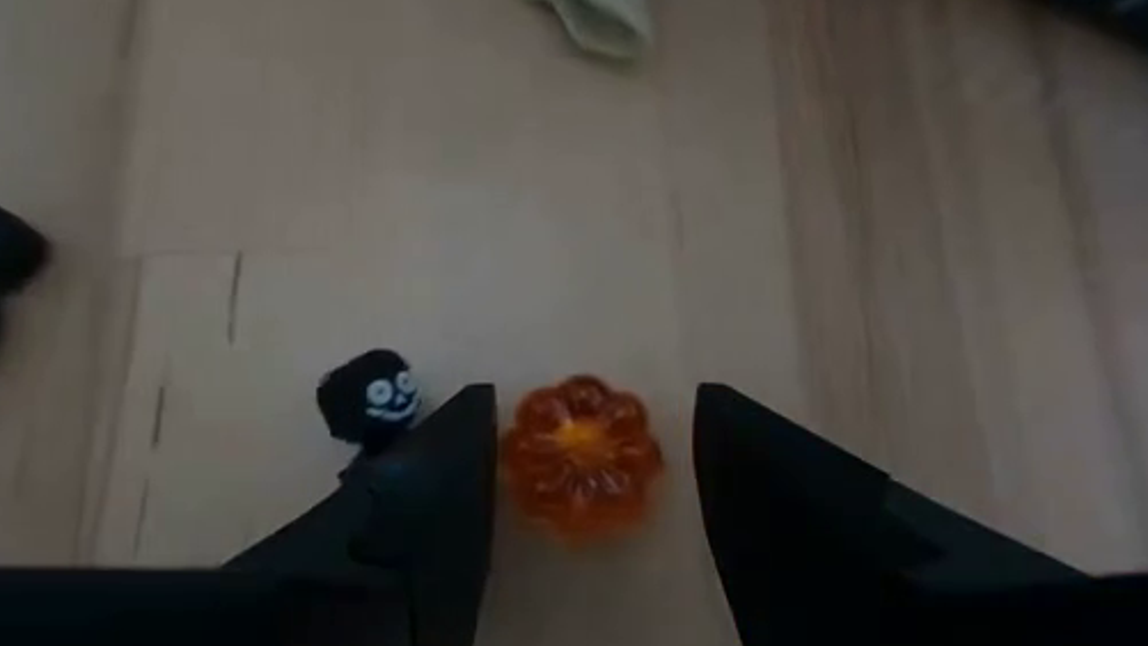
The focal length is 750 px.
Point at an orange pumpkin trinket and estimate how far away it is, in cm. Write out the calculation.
Position in the image: (583, 452)
Endpoints: (554, 383), (606, 537)
Apparent span = √((606 − 554)² + (537 − 383)²) = 163 px
Physical span ≈ 2.3 cm
Depth = focal length × physical span / apparent span = 750 × 2.3 / 163 = 10.6 cm
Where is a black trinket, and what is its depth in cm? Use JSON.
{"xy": [372, 397], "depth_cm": 10.4}
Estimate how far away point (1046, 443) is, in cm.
11.5
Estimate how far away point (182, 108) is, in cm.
13.1
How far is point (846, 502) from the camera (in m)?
0.069
